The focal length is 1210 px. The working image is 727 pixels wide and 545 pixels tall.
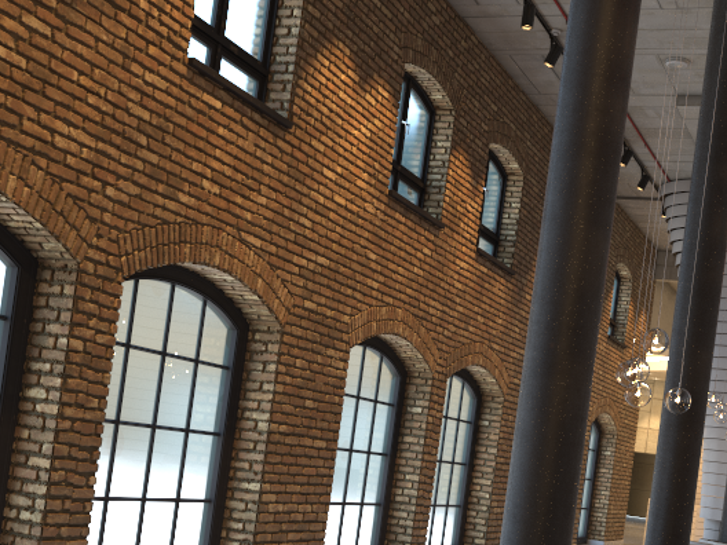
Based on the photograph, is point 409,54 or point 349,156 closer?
point 349,156

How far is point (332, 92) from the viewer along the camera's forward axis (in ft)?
36.1

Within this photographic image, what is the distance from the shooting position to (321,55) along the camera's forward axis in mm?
10767

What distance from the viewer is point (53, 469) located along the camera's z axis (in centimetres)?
765

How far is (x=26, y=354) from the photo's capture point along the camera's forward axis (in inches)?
308

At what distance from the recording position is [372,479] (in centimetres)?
1332

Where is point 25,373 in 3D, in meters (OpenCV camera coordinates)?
(-2.18, 0.65, 7.81)

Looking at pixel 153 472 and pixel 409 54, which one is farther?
pixel 409 54

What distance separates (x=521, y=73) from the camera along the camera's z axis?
15.4m

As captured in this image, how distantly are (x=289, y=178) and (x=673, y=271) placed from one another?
53.8 feet

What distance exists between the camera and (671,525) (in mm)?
10138

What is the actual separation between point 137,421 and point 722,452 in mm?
12075

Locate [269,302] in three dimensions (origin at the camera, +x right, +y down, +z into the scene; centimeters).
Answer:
(-78, 25, 1011)

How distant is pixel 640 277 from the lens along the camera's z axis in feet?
78.8

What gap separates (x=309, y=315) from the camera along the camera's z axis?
10810 mm

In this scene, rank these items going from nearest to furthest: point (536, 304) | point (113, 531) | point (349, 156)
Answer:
point (536, 304), point (113, 531), point (349, 156)

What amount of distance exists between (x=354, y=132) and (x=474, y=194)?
3.53 meters

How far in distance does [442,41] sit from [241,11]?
3.78 metres

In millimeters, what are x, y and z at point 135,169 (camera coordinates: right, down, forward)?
(-1534, -680, 8333)

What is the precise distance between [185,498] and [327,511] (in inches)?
79.3

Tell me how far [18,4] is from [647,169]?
532 inches

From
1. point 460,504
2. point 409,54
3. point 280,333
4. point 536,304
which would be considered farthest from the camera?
point 460,504

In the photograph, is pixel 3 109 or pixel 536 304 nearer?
pixel 536 304
